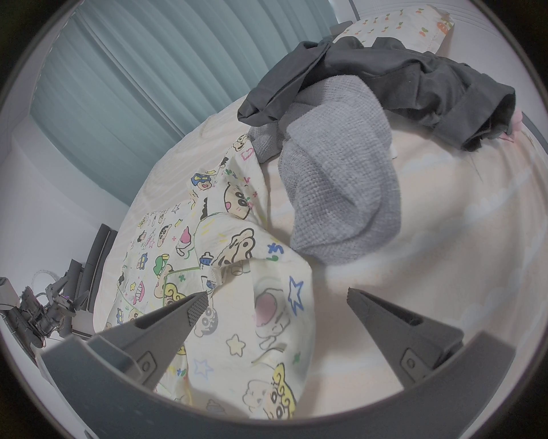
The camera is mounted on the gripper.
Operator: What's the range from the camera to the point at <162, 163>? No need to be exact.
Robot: Approximately 857 mm.
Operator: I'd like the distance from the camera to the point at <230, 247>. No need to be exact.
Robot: Approximately 129 mm.
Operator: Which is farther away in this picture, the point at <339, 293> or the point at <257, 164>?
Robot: The point at <257, 164>.
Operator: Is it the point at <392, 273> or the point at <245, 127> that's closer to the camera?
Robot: The point at <392, 273>.
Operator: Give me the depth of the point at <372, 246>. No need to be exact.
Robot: Approximately 93 mm.
